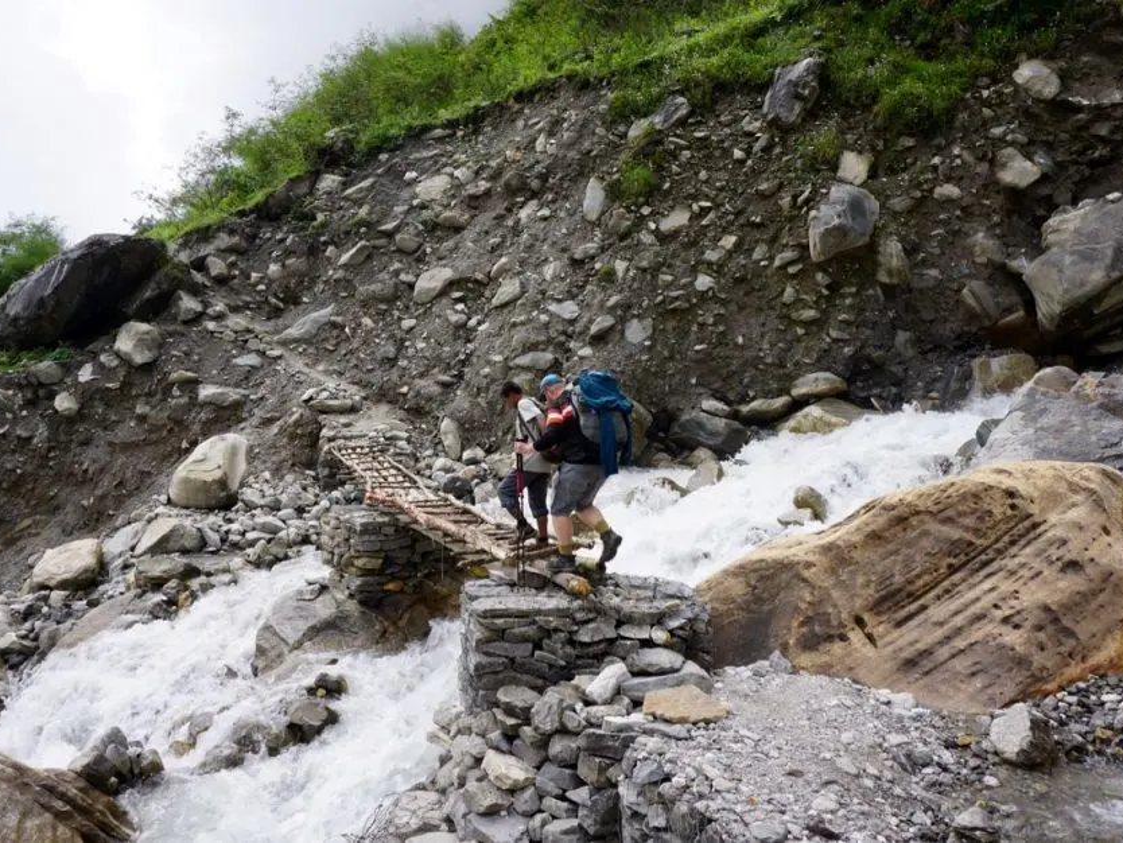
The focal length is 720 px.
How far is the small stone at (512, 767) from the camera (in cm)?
484.8
